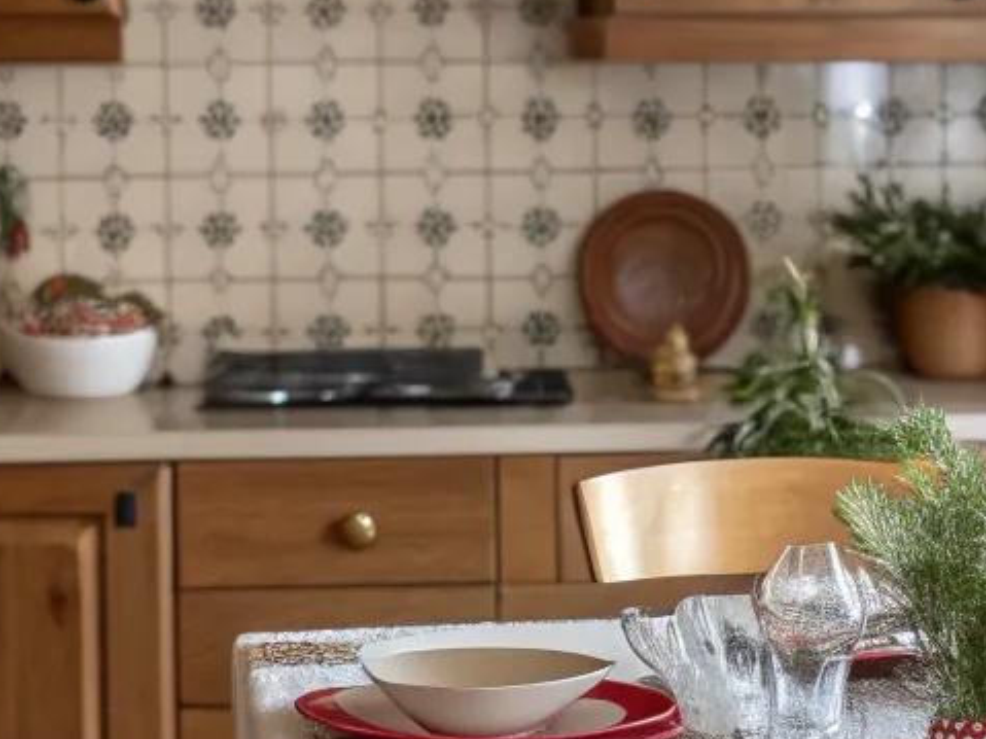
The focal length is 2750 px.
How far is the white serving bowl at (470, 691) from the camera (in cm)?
225.2
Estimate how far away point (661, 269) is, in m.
4.18
